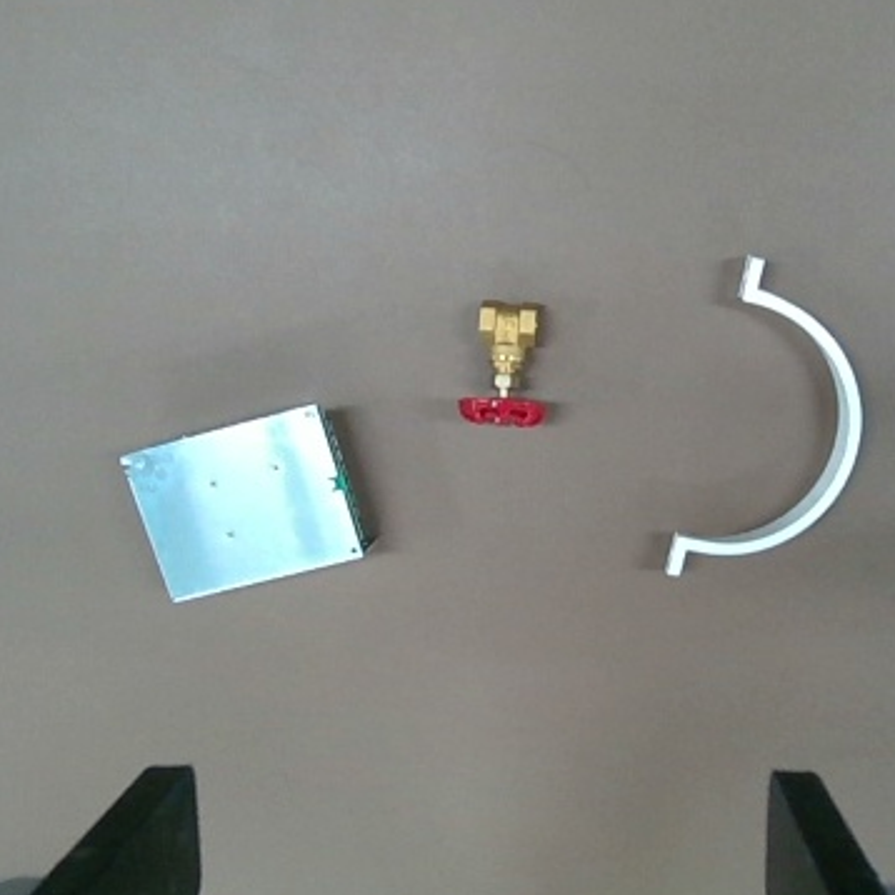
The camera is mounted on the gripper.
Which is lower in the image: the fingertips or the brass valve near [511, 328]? In the image, the fingertips appear lower than the brass valve near [511, 328].
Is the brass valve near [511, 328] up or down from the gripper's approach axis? Go up.
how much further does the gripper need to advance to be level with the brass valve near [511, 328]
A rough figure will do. It's 42 centimeters.
